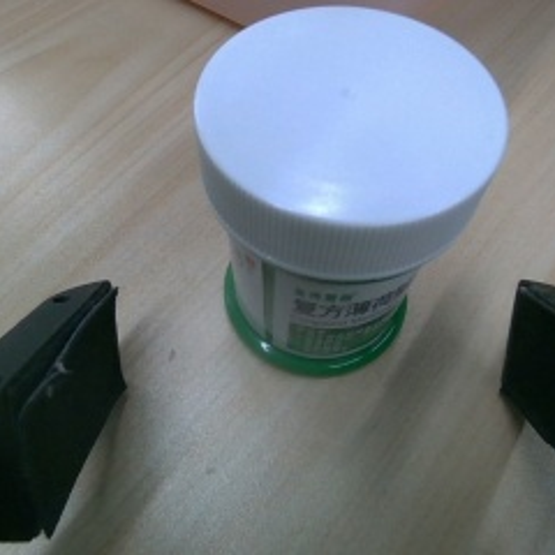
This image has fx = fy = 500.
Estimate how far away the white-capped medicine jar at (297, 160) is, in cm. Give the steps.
Actual span ≈ 3.7 cm
Edges: (194, 96), (441, 251)
Span in pixels = √((441 - 194)² + (251 - 96)²) = 292 px
Depth = focal length × actual span / span in pixels = 500 × 3.7 / 292 = 6.3 cm
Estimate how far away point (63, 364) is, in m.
0.070
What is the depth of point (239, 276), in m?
0.085
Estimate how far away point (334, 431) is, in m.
0.097
